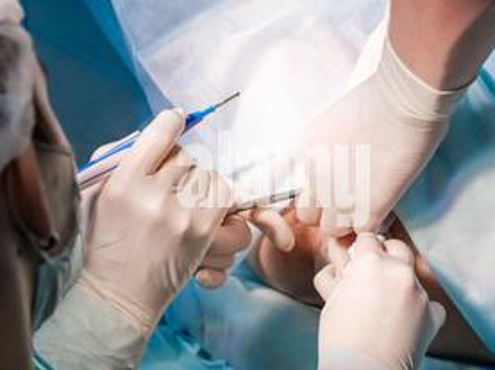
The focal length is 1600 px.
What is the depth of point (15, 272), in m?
0.868
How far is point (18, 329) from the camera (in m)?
0.882
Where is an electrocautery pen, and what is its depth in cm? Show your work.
Location: (129, 142)
Endpoints: (79, 177), (238, 93)
Apparent span = sqrt((238 - 79)^2 + (177 - 93)^2) = 180 px
True span: about 11.3 cm
Depth = focal length * true span / apparent span = 1600 * 11.3 / 180 = 100.4 cm
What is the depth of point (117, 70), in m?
1.198
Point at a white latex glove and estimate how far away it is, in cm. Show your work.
Location: (152, 224)
Endpoints: (124, 311), (183, 113)
Apparent span = sqrt((183 - 124)^2 + (311 - 113)^2) = 207 px
True span: about 13.2 cm
Depth = focal length * true span / apparent span = 1600 * 13.2 / 207 = 102.0 cm
